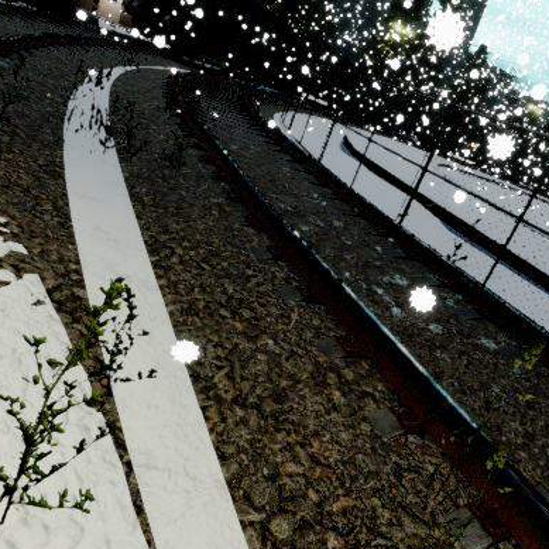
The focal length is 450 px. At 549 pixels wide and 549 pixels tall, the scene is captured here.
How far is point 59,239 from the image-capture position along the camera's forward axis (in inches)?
128

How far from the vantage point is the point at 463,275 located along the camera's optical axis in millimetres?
4746

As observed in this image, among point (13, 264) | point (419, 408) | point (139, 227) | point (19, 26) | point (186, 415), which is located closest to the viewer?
point (186, 415)

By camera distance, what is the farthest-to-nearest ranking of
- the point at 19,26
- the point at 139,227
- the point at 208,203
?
1. the point at 19,26
2. the point at 208,203
3. the point at 139,227

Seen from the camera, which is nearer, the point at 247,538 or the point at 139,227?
the point at 247,538

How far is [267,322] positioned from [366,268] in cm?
188

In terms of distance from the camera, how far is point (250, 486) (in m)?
1.90

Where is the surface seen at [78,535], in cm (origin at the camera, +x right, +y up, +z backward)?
(-58, -79, -149)

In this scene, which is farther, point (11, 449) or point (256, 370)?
point (256, 370)

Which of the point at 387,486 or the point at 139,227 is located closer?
the point at 387,486

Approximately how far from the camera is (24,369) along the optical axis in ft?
6.78

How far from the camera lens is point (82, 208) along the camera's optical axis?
154 inches

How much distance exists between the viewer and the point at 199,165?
5868 millimetres

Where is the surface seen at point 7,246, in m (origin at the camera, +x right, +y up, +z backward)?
(-1.50, 0.16, -2.88)

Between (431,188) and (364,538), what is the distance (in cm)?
1299

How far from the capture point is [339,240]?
5.11 metres

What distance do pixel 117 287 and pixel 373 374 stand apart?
1921 millimetres

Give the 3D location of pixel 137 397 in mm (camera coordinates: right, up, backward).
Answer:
(-609, -567, -2215)

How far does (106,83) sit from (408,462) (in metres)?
10.1

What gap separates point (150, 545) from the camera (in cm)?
159

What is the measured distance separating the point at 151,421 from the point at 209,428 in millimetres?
252

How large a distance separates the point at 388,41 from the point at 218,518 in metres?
51.7

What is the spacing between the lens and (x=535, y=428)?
9.13 feet
